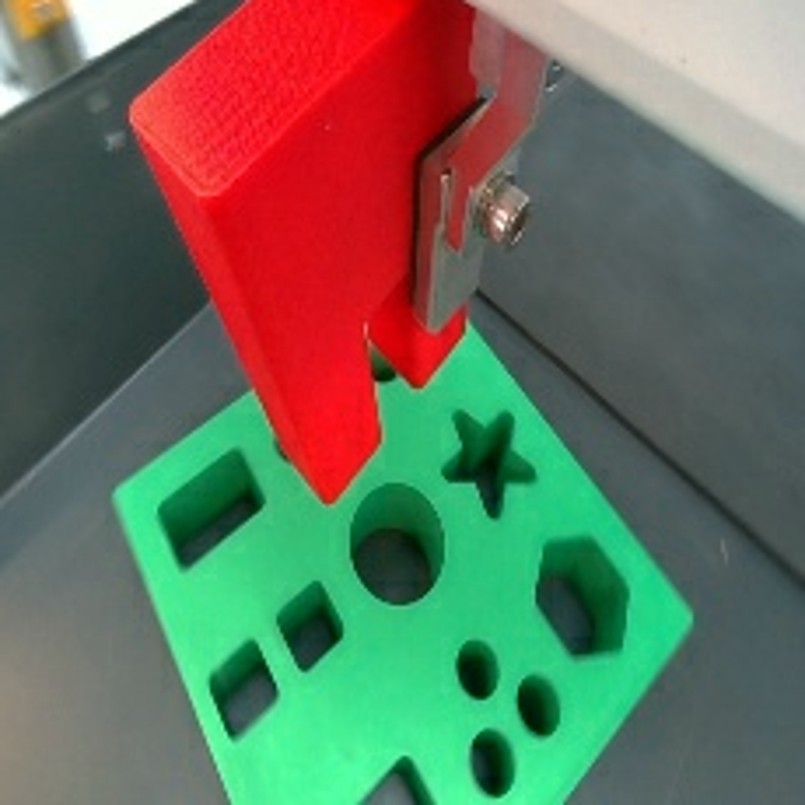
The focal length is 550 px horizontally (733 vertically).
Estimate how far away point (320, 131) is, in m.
0.10
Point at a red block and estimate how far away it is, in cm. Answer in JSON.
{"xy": [285, 148], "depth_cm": 9.4}
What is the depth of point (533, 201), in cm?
41.5
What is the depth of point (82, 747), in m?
0.29
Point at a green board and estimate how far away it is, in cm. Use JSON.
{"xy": [474, 621], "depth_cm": 28.3}
